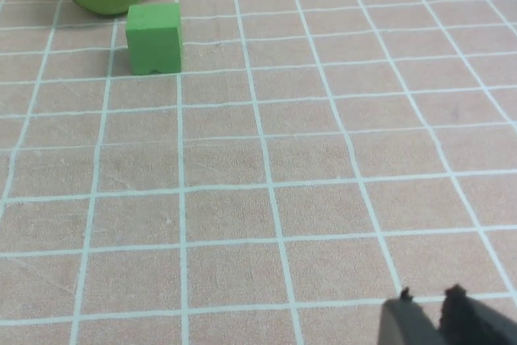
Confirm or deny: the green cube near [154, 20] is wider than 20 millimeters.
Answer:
Yes
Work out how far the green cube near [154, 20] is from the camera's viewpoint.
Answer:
Around 40.4 centimeters
